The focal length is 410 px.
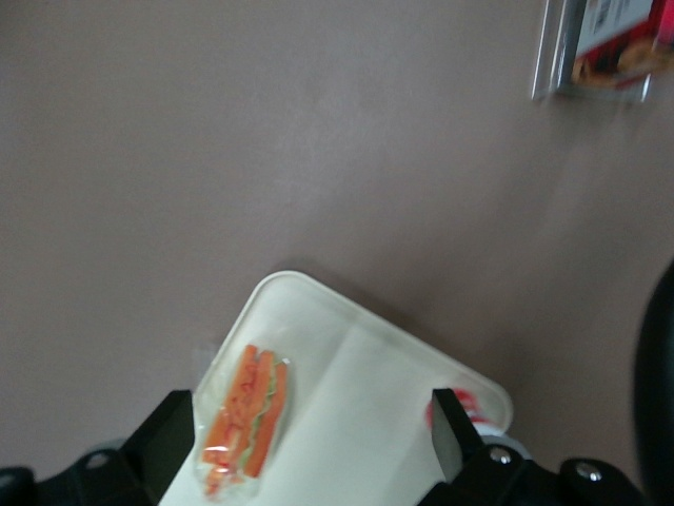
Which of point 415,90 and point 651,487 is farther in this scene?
point 415,90

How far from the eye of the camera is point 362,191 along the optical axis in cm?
35.8

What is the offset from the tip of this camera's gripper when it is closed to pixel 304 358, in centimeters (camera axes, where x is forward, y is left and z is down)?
(22.1, 2.4, 4.4)

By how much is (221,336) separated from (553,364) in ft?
1.024

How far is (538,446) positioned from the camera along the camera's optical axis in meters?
0.391

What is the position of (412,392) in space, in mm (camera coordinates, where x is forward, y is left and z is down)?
(382, -67, 131)

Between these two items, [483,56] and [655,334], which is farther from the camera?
[483,56]

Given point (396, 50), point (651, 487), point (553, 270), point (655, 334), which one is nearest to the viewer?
point (651, 487)

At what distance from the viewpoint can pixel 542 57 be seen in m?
0.342

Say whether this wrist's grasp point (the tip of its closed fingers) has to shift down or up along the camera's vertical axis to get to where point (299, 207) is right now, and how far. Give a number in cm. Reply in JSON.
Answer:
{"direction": "up", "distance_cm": 9.4}

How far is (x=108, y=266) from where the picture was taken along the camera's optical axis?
367 millimetres

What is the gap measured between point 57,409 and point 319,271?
287mm

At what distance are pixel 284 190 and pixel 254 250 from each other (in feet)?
0.198

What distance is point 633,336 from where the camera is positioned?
0.376 meters

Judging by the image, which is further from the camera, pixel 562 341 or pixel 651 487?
pixel 562 341

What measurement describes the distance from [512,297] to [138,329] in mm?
347

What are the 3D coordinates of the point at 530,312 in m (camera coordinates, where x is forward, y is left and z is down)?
(0.373, -0.174, 0.054)

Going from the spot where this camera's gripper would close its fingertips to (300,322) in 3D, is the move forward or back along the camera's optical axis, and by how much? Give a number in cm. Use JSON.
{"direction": "forward", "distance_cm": 21.6}

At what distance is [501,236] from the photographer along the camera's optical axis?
36.3 cm

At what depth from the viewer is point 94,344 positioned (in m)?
0.377

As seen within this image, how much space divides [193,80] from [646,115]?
0.392m

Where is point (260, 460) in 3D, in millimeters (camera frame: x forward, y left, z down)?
(292, 59, 150)

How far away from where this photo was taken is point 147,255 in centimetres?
36.5

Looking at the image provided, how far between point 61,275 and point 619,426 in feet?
1.790

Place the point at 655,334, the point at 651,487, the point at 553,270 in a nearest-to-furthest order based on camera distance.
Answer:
the point at 651,487, the point at 655,334, the point at 553,270

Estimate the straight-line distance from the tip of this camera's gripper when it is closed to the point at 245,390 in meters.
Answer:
0.200

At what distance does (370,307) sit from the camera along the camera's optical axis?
0.372 metres
